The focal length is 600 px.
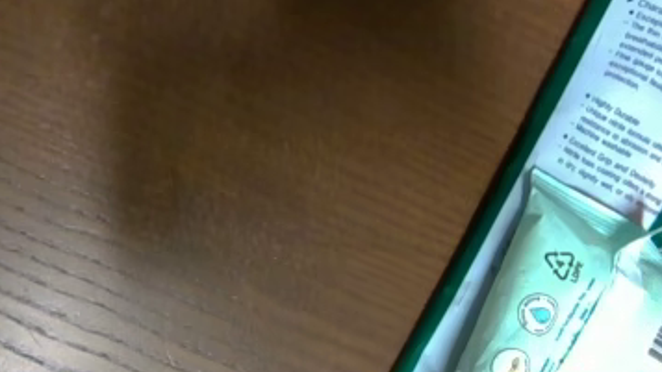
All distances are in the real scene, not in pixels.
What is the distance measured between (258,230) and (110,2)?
0.286 ft

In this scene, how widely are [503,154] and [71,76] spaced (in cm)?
14.8

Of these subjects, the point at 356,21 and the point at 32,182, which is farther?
the point at 356,21

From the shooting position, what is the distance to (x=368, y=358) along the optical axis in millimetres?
214

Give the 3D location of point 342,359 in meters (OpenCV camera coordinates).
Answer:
(0.003, 0.061, 0.211)

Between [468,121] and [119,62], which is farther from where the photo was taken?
[468,121]

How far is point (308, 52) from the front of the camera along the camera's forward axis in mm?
203

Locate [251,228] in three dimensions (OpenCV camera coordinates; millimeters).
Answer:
(-27, 14, 200)

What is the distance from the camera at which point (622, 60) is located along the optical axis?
0.220m

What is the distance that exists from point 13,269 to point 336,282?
0.108 metres

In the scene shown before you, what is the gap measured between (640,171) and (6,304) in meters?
0.217

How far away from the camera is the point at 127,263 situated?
7.48 inches

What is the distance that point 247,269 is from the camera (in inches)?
7.91

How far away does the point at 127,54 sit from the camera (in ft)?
0.614

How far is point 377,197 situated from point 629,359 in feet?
0.308

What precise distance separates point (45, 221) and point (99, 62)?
2.12 inches

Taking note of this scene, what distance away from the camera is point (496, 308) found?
0.198m

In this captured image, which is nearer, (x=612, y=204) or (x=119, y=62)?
(x=119, y=62)

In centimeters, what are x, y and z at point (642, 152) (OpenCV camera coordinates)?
(10.3, -1.0, 22.2)

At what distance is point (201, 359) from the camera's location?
0.198 m

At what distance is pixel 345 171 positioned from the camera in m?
0.208
